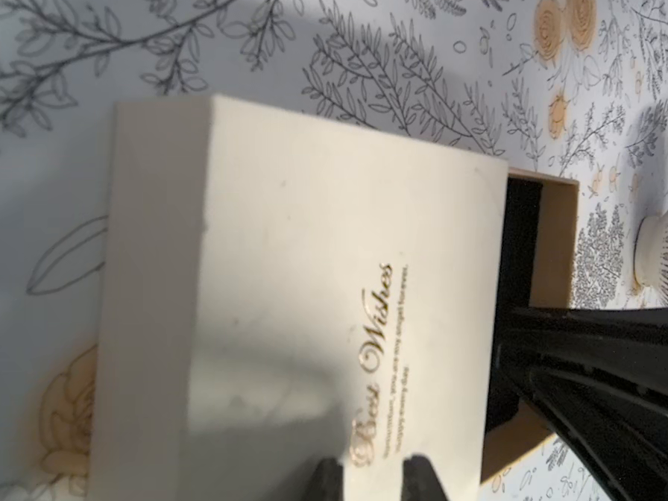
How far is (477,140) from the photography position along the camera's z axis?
0.611 feet

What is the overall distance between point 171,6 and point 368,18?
0.194ft

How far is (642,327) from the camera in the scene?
0.142m

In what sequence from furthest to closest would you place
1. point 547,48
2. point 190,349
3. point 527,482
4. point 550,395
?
point 527,482
point 547,48
point 550,395
point 190,349

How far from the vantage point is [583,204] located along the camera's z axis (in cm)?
26.8

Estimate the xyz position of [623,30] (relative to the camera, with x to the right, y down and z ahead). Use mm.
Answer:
(175, -124, 281)

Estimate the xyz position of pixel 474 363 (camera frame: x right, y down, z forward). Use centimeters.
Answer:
(3.6, 2.6, 13.0)

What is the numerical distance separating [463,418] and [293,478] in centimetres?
5.5

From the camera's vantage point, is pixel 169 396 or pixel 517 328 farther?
pixel 517 328

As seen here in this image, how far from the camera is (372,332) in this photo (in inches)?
3.94

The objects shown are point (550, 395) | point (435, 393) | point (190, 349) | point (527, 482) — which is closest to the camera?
point (190, 349)

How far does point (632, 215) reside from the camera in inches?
13.12

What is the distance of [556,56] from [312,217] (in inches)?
7.65

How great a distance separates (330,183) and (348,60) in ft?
0.206

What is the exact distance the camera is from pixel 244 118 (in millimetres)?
73

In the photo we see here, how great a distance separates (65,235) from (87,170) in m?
0.012

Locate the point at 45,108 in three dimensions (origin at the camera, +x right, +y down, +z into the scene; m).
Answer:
(-0.050, -0.024, 0.089)

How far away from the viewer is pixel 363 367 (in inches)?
3.94

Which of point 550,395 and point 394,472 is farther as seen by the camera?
point 550,395

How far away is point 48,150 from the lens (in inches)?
3.56

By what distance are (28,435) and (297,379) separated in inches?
1.98

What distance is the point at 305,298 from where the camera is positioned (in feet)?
0.284
